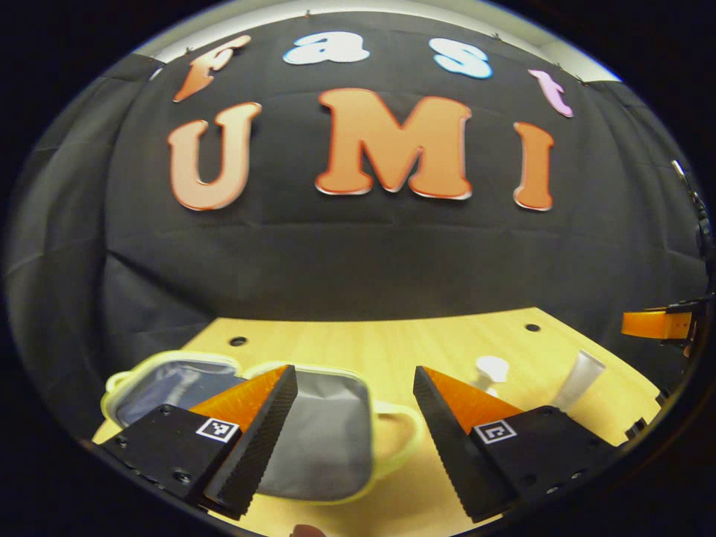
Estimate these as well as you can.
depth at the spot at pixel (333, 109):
16.4 inches.
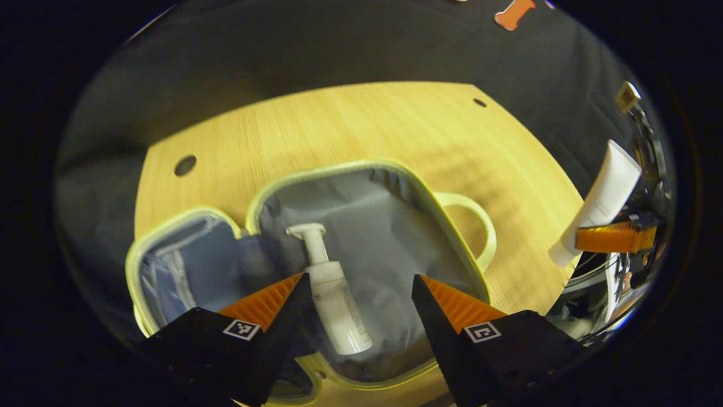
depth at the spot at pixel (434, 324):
3.6 inches.
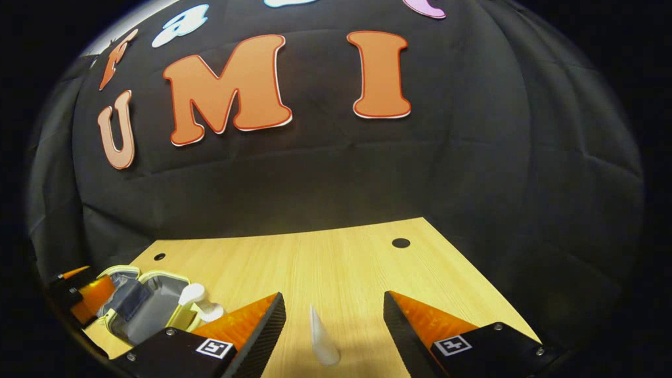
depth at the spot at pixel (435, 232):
24.2 inches.
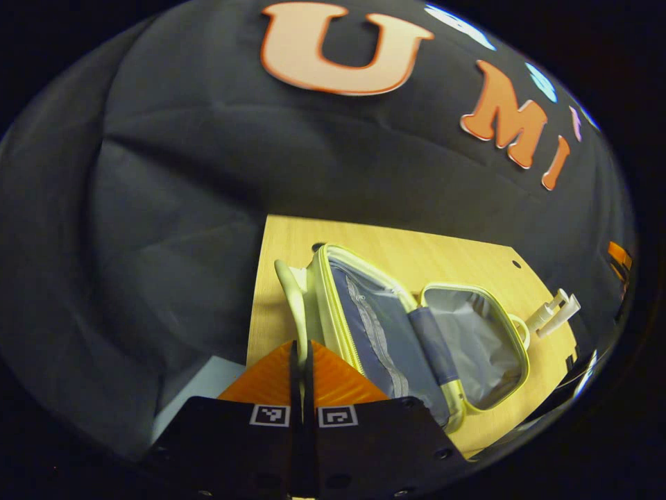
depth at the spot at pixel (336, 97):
13.4 inches.
